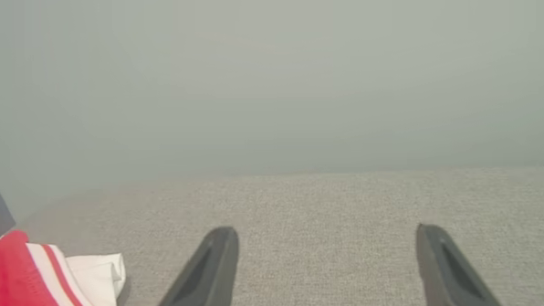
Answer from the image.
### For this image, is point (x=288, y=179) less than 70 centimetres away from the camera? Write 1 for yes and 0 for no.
1

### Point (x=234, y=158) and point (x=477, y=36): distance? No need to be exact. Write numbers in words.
forty-one centimetres

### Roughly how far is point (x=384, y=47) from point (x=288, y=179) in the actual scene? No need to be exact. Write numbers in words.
thirty centimetres

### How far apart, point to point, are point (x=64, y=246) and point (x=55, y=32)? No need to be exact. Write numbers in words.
forty-two centimetres

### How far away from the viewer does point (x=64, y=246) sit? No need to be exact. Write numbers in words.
thirty-nine centimetres

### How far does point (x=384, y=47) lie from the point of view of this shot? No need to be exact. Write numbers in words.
sixty-four centimetres

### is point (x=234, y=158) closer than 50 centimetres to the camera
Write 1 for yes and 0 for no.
0

